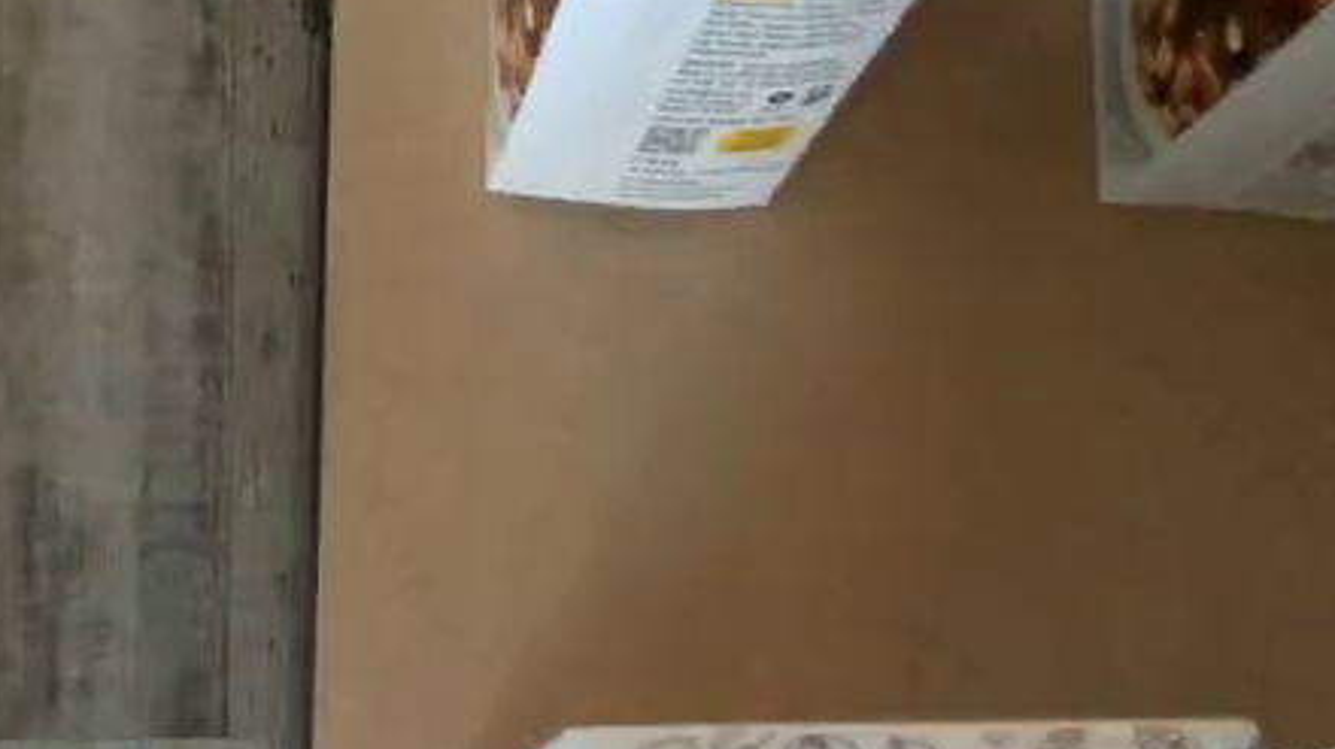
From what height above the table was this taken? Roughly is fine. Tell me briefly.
The camera is 341 millimetres above the table.
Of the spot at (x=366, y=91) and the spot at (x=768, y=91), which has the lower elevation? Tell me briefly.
Of the spot at (x=366, y=91) and the spot at (x=768, y=91), the spot at (x=366, y=91) is lower.
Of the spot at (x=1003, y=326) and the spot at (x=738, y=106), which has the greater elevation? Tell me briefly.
The one that's higher is the spot at (x=738, y=106).
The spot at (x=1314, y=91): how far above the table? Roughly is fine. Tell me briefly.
Measured up from the table, the spot at (x=1314, y=91) is at 55 millimetres.
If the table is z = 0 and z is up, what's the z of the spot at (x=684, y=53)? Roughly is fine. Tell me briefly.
Relative to the table, the height of the spot at (x=684, y=53) is 67 millimetres.
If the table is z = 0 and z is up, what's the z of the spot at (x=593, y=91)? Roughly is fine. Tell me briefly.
The spot at (x=593, y=91) is 51 millimetres above the table.
